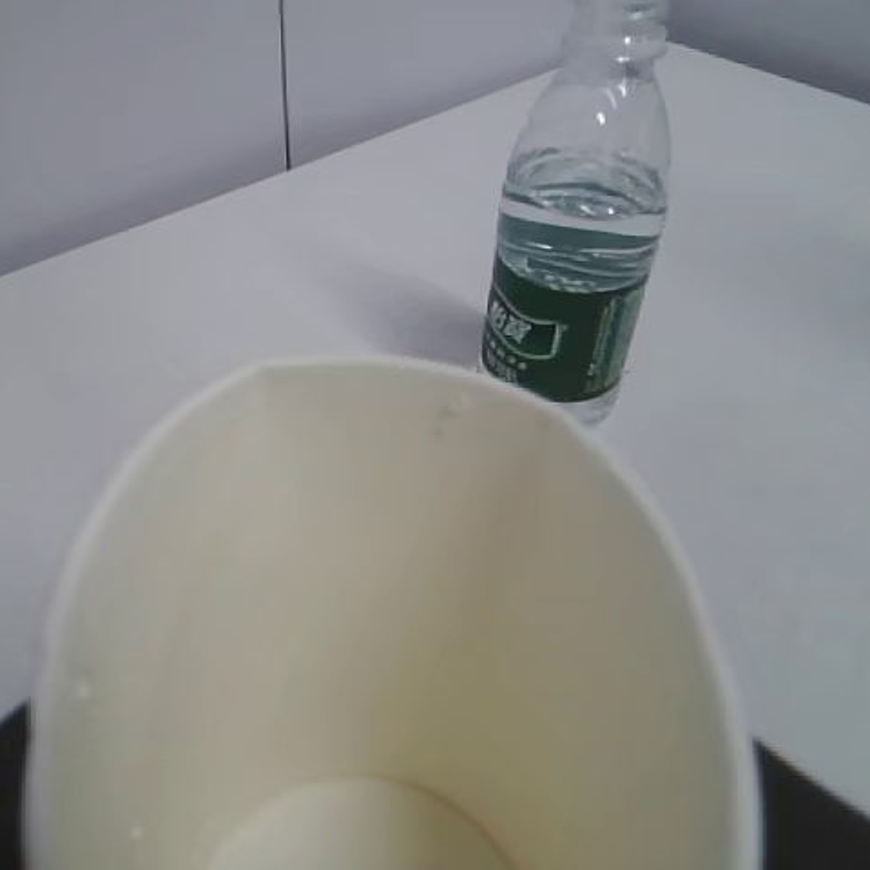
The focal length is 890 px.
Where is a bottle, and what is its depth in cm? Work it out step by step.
Position in the image: (584, 191)
Opposite edges: (502, 192), (663, 219)
Apparent span = √((663 − 502)² + (219 − 192)²) = 163 px
Physical span ≈ 5.4 cm
Depth = focal length × physical span ÷ apparent span = 890 × 5.4 ÷ 163 = 29.5 cm
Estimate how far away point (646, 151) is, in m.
0.29
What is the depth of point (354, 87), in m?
0.59
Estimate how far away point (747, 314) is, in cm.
45.5
